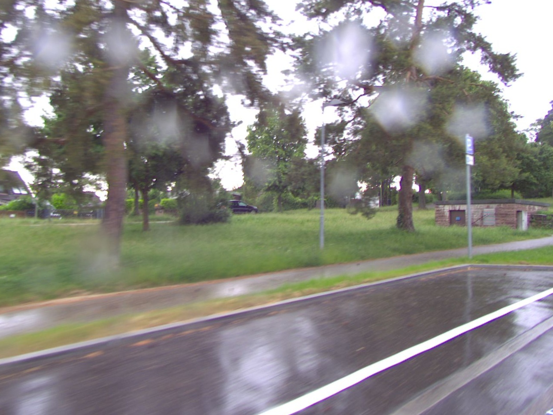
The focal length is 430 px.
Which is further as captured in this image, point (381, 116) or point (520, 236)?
point (520, 236)

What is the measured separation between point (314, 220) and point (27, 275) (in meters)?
21.0

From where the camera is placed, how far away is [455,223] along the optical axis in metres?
22.9

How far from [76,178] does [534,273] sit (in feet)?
37.3

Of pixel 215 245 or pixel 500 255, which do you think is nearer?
pixel 500 255

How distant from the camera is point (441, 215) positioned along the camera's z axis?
2815 centimetres

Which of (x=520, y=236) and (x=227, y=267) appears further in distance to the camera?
(x=520, y=236)

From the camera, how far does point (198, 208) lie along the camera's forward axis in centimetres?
2566

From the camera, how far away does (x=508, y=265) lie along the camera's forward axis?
423 inches

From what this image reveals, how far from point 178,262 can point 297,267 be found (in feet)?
9.64

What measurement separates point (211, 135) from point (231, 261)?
440 cm

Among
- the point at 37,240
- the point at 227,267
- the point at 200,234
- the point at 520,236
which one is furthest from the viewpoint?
the point at 520,236

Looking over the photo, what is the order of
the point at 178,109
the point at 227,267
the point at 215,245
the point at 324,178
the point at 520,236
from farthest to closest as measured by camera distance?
the point at 520,236 > the point at 215,245 > the point at 324,178 > the point at 178,109 > the point at 227,267

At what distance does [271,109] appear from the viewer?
949cm

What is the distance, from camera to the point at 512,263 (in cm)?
1073

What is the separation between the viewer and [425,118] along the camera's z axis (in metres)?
12.9

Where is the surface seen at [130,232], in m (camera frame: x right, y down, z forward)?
(-6.93, 1.15, 19.52)

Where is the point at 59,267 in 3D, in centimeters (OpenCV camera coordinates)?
(-452, 121, 841)

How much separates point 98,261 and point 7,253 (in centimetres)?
566

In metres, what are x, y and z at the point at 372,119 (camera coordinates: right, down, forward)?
(2.59, -2.33, 12.13)

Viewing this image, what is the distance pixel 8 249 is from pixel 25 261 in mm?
4416

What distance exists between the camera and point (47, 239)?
609 inches

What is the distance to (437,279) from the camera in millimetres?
8885
